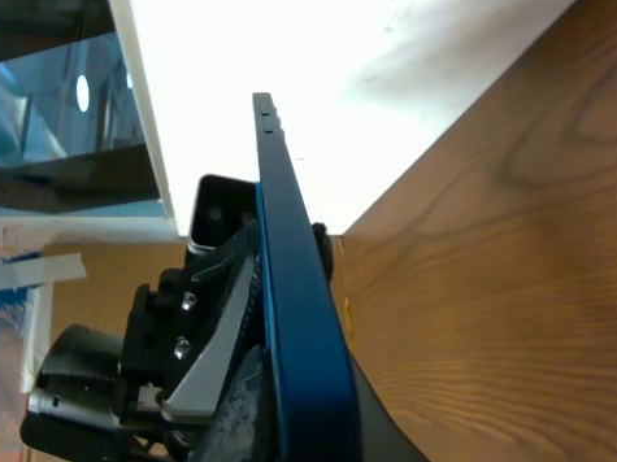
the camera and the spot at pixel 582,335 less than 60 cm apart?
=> yes
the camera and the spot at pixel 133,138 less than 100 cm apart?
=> yes
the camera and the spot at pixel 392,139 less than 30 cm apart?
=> no
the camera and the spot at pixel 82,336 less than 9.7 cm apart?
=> no
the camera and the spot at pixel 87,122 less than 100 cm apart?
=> yes
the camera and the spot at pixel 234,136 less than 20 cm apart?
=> no
